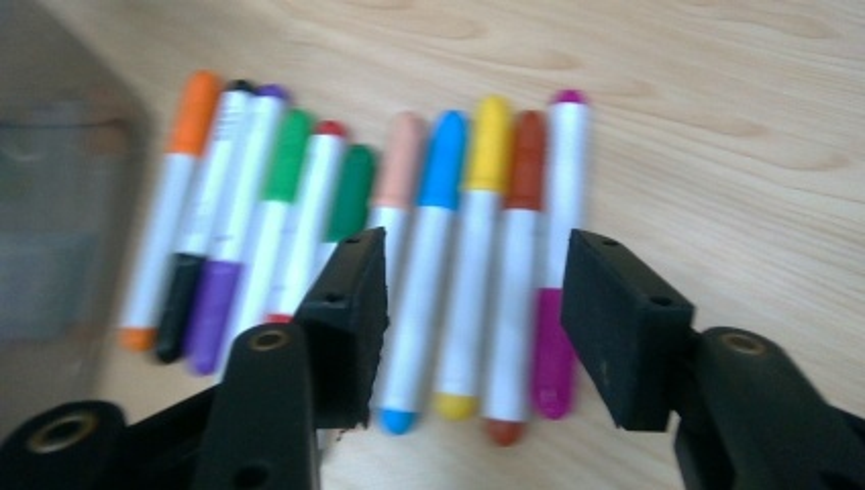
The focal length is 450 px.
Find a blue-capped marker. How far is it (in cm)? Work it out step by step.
Pixel: (409, 346)
Edges: (393, 433), (453, 110)
Apparent size = sqrt((453 - 393)^2 + (433 - 110)^2) = 329 px
Real size: about 13.5 cm
Distance = focal length * real size / apparent size = 450 * 13.5 / 329 = 18.5 cm
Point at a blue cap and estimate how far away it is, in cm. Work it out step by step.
Pixel: (445, 156)
Edges: (427, 156), (462, 161)
Apparent size = sqrt((462 - 427)^2 + (161 - 156)^2) = 35 px
Real size: about 1.5 cm
Distance = focal length * real size / apparent size = 450 * 1.5 / 35 = 19.3 cm
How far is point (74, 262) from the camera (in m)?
0.194
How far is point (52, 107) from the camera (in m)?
0.197
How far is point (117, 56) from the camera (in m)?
0.246
